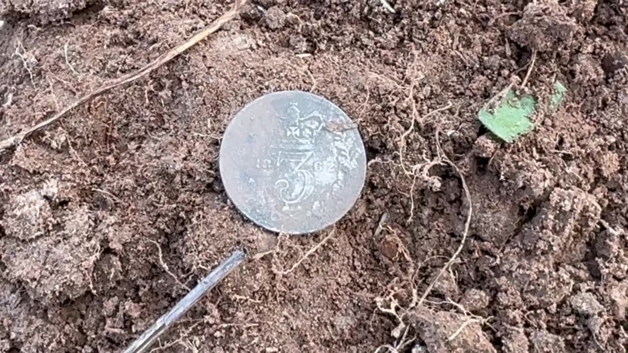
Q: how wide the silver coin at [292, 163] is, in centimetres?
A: 1.6 cm
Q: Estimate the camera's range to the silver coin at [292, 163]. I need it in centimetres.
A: 12.3 cm
